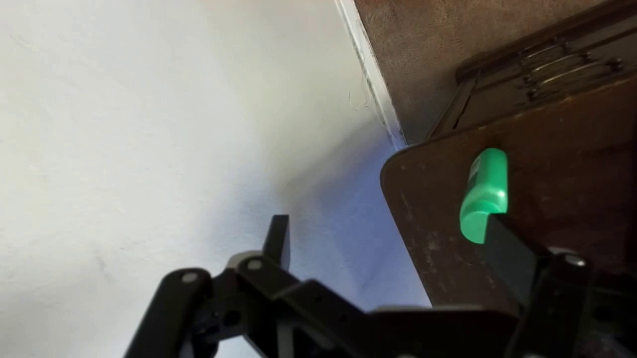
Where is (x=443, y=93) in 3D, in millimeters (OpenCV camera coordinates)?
(339, -246, 1016)

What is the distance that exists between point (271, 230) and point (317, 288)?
0.049m

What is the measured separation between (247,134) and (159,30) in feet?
0.595

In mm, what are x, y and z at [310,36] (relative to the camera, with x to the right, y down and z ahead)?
(-24, -325, 816)

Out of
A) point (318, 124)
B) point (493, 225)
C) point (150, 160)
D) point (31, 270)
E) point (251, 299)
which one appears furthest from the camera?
point (318, 124)

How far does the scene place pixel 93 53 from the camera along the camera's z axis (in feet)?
1.289

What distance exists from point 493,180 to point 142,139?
0.368 m

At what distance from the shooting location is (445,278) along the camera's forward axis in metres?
0.336

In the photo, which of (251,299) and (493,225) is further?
(493,225)

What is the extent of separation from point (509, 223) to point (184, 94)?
44.4 centimetres

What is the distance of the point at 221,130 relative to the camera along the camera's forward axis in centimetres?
52.4

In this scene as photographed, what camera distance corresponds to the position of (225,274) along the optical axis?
11.8cm

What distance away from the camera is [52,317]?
31.5 centimetres

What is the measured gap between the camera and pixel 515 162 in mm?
282

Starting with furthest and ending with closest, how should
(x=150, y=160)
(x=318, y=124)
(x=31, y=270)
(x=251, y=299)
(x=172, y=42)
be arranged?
(x=318, y=124), (x=172, y=42), (x=150, y=160), (x=31, y=270), (x=251, y=299)

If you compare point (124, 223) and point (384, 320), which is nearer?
point (384, 320)

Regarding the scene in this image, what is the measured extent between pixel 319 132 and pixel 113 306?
1.627 ft

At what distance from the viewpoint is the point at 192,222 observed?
0.451 metres

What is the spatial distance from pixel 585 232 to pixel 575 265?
0.675 feet

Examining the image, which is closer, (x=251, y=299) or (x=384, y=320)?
(x=384, y=320)

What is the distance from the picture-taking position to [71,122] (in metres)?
0.359

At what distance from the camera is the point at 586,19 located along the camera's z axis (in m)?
0.755

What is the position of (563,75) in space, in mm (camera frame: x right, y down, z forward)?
(228, -100, 345)
